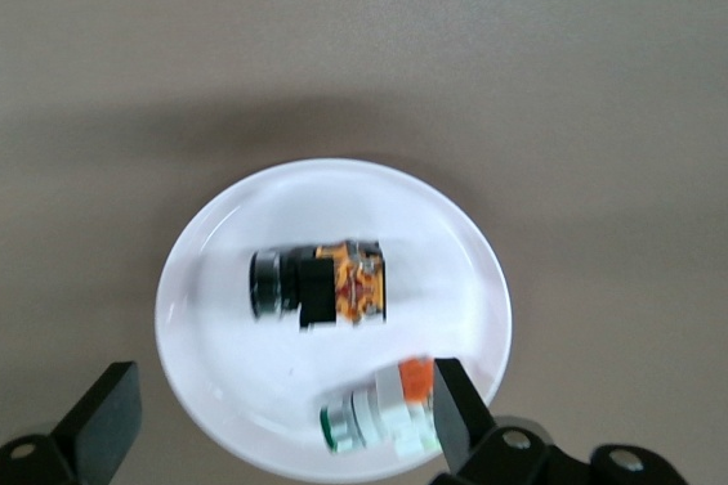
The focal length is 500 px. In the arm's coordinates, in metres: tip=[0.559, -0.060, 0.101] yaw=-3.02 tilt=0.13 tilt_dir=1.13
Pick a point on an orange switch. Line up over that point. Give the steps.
Orange switch: pixel (318, 283)
Going straight down, the gripper lands at: (305, 274)
Error right in the image ≈ 0.007 m
Error up in the image ≈ -0.004 m
Image right, in the arm's axes = (cos(yaw), sin(yaw)) = (cos(-3.02), sin(-3.02)) = (-0.993, -0.121)
Image up, in the arm's axes = (-sin(yaw), cos(yaw)) = (0.121, -0.993)
Move = error right × image right + error up × image up = 0.007 × (-0.993, -0.121) + (-0.004) × (0.121, -0.993) = (-0.007, 0.003) m
Goal = tip + move = (0.559, -0.060) + (-0.007, 0.003) = (0.552, -0.057) m
Length of the move = √((-0.007)² + 0.003²) = 0.008 m
Lined up to begin with (within 0.02 m)? 0.008 < 0.02, so yes
